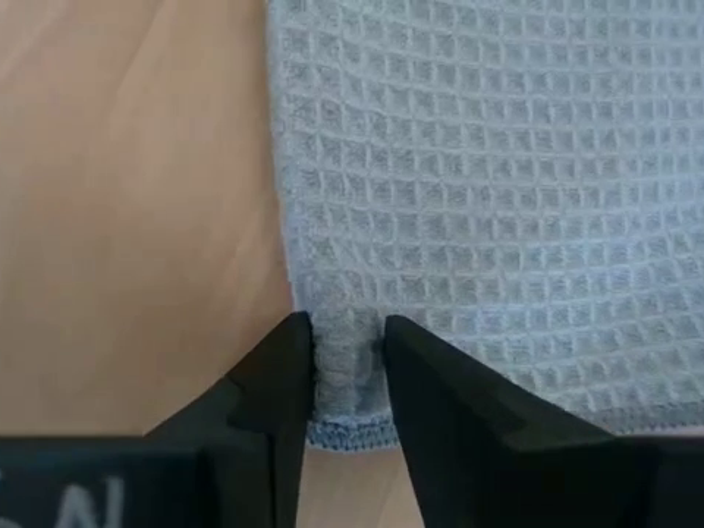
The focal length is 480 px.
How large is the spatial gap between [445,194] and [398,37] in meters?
0.042

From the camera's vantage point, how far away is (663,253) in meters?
0.149

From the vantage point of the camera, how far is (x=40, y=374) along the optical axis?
8.8 centimetres

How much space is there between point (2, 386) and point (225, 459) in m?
0.075

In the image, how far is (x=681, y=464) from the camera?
0.038 m

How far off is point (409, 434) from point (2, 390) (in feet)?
0.268

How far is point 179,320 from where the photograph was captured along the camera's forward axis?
9.7 centimetres

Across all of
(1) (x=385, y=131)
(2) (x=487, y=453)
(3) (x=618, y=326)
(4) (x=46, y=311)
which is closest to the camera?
(2) (x=487, y=453)

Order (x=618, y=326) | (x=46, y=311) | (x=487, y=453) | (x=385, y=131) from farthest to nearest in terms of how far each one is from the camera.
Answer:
1. (x=618, y=326)
2. (x=385, y=131)
3. (x=46, y=311)
4. (x=487, y=453)

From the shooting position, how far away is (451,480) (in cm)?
7.9

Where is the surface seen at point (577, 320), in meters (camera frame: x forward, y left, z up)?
(0.138, -0.062, -0.016)

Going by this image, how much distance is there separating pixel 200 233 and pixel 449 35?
3.31 inches

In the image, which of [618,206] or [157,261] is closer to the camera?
[157,261]

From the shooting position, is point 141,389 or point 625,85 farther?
point 625,85

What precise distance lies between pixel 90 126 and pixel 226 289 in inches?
1.72

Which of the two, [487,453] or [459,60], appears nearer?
[487,453]

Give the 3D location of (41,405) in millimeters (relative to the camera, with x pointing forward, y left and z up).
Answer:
(88, 61, -28)

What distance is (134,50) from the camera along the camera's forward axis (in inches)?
3.77

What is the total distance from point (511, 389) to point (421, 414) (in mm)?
25

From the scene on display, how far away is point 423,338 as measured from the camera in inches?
3.69

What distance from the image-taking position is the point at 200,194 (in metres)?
0.100

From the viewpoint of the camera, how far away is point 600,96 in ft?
0.474

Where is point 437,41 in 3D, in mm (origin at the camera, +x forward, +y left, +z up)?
(127, -22, 58)
